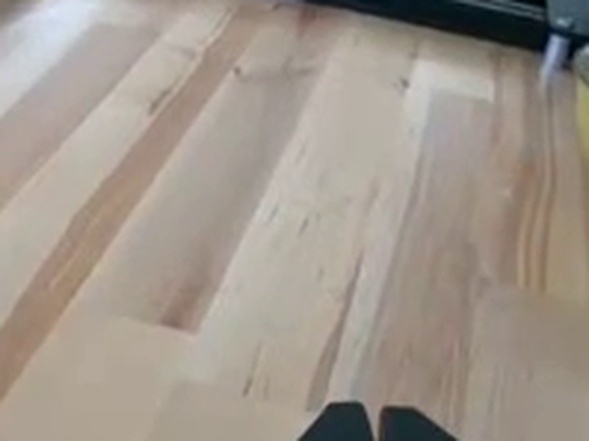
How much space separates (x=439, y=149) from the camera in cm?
45.2

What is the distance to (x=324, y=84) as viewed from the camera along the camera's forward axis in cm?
49.5

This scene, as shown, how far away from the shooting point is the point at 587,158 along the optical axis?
0.466m

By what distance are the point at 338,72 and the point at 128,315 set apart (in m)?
0.235

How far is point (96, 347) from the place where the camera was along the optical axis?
29.9 centimetres

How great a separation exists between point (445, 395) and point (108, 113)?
0.210m

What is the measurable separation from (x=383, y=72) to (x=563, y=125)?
0.098 m

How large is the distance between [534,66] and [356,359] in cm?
30.4

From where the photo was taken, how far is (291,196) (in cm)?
39.5

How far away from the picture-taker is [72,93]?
44.4 centimetres

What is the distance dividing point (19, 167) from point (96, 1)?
0.188 meters

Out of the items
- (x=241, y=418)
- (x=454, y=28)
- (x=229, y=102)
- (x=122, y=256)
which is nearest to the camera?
(x=241, y=418)

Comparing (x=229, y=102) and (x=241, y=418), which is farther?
(x=229, y=102)

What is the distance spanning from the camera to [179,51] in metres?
0.501

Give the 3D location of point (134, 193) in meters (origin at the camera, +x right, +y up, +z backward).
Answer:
(-0.063, 0.010, -0.380)

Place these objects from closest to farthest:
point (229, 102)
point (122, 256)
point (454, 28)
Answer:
point (122, 256) < point (229, 102) < point (454, 28)

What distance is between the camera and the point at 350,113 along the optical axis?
1.540 ft

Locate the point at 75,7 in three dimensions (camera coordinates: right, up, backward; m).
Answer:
(-0.119, 0.115, -0.531)

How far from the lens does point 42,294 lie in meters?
0.318

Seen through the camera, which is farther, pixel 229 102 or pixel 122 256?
pixel 229 102

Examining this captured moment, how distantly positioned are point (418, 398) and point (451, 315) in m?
0.049

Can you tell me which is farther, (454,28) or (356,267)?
(454,28)

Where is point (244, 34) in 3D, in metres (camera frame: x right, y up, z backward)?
(-0.027, 0.101, -0.533)
